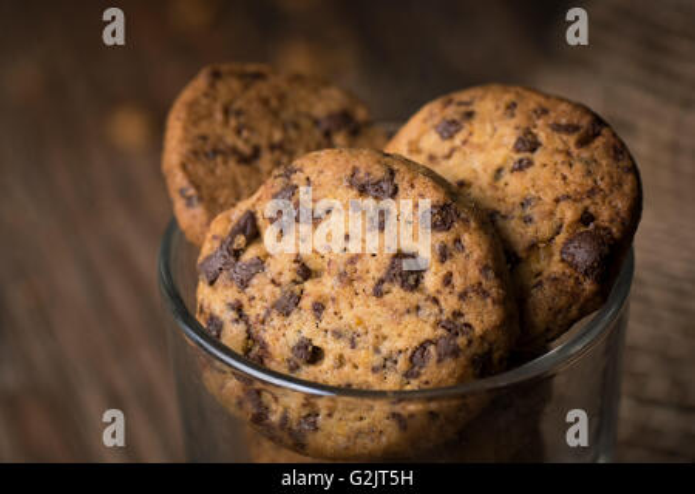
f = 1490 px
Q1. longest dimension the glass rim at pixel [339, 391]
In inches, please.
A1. Approx. 3.0 in.

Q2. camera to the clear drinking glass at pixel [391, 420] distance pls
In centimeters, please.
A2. Approx. 25.8 cm.

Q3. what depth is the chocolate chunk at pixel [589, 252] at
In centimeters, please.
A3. Approx. 27.7 cm.

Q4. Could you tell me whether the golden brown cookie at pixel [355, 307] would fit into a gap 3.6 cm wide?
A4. No.

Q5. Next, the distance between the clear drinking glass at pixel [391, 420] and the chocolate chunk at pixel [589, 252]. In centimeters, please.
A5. Approx. 5.1 cm.

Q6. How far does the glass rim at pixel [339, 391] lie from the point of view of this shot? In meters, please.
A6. Approx. 0.254 m.

